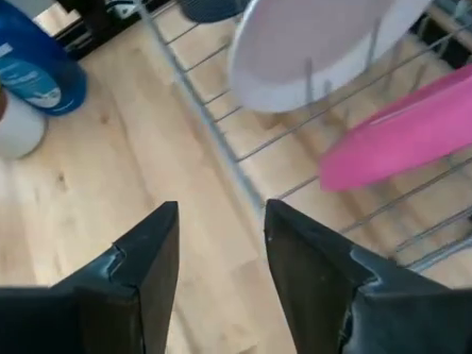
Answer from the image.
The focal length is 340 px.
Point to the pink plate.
x=448, y=115
